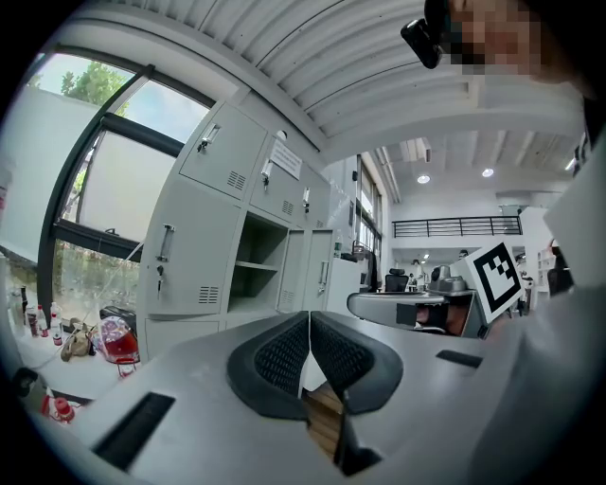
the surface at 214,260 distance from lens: 18 in.
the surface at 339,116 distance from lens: 53 in.
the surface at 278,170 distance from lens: 27 in.
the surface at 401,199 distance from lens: 218 in.
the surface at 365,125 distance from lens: 52 in.
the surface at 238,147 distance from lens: 20 in.
